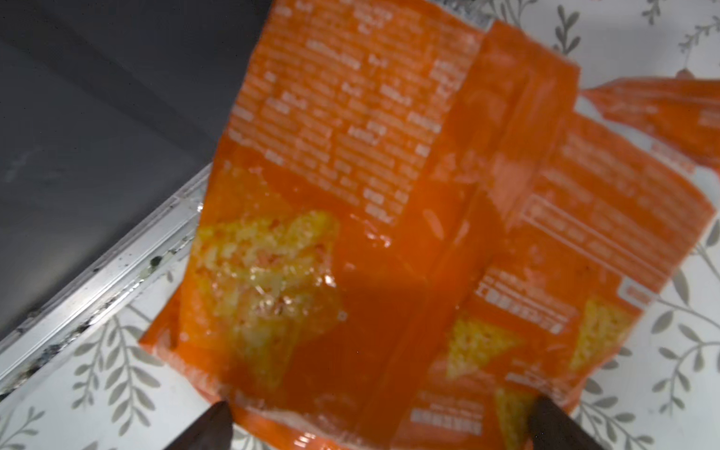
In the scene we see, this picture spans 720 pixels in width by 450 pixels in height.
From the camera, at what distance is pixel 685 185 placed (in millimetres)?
69

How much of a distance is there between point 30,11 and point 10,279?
10.2 cm

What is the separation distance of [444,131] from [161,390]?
0.115 m

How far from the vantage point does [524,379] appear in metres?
0.077

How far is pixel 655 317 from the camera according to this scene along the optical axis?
0.315 feet

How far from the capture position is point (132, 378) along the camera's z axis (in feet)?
0.353

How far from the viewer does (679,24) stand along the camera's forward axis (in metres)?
0.108

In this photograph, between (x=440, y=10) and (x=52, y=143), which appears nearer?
(x=440, y=10)

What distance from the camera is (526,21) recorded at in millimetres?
112

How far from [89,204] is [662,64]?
21.8 centimetres

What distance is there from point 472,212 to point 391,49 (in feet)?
0.128

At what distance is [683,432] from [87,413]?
19.2 centimetres

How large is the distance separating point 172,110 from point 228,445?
0.359ft

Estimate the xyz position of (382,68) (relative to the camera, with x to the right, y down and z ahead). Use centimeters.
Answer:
(0.5, -3.3, 7.3)

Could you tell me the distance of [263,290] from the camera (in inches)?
3.07

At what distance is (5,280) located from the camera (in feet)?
0.425

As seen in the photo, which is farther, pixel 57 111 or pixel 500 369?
pixel 57 111

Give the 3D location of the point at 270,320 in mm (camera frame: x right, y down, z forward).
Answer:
(-22, 22, 79)

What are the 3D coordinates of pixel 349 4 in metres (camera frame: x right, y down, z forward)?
(-0.002, -0.046, 0.073)

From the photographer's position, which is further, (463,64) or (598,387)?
(598,387)

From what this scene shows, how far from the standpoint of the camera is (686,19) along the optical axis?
108mm
